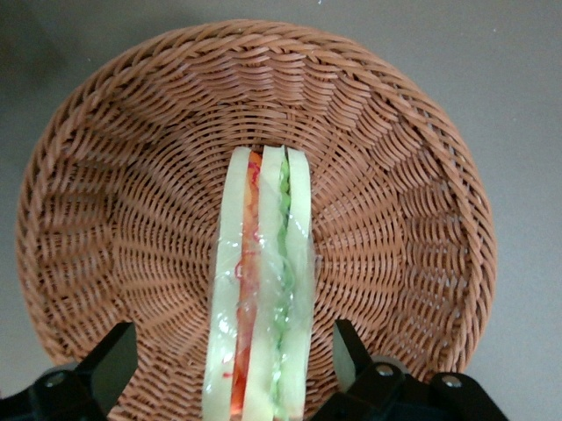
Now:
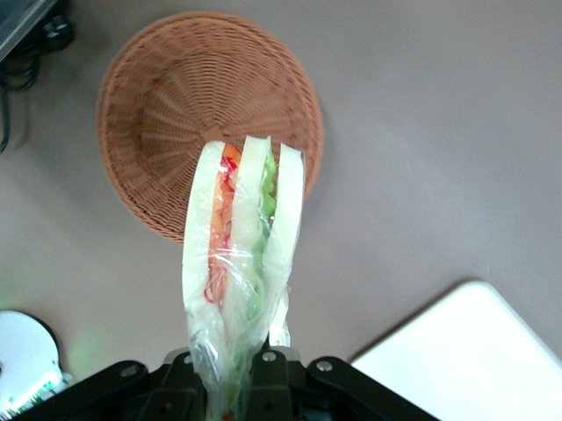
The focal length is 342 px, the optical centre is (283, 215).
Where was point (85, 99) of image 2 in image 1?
[6, 167]
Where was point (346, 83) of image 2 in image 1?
[507, 176]
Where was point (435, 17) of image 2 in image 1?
out of view
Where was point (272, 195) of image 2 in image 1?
moved
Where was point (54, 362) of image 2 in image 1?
out of view
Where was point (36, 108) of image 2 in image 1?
out of view
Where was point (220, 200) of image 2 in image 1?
moved
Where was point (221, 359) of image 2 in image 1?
moved
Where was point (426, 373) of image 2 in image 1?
out of view
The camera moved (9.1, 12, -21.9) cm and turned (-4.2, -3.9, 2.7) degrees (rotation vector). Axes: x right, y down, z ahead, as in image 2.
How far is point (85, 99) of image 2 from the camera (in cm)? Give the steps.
Match in image 1: (6, 167)
Lens distortion: small
Without the rotation = (6, 167) rotated by (4.2, 3.9, -2.7) degrees = (37, 156)
Shift in y = 156 - 99 = 57 px
Pixels from centre = 156 - 215 = -59 px
Depth = (focal length * move down - pixels from centre * move ahead) / shift = (342 * 12 - (-59) * (-21.9)) / 57 = (4104 - 1292.1) / 57 = 2811.9 / 57 = 49.3 cm
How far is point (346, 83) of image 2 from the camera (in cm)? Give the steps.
Match in image 1: (507, 176)
Lens distortion: small
Without the rotation = (507, 176) rotated by (4.2, 3.9, -2.7) degrees = (542, 136)
Shift in x = 542 - 346 = 196 px
Pixels from centre = 542 - 283 = 259 px
Depth = (focal length * move right - pixels from centre * move ahead) / shift = (342 * 9.1 - 259 * (-21.9)) / 196 = (3112.2 - (-5672.1)) / 196 = 8784.3 / 196 = 44.8 cm
